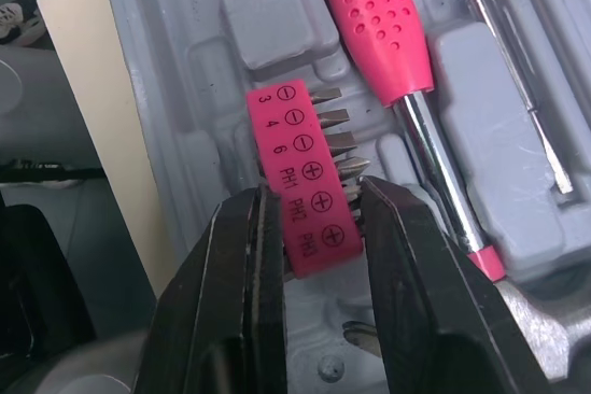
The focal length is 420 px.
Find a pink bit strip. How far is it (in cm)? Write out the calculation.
Position in the image: (304, 164)
Edge pixels: (270, 85), (331, 266)
Apparent span = √((331 - 270)² + (266 - 85)²) = 191 px
Actual span ≈ 4.8 cm
Distance = focal length × actual span / apparent span = 420 × 4.8 / 191 = 10.6 cm
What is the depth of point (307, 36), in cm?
12.0
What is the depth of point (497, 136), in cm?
11.1
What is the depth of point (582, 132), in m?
0.11
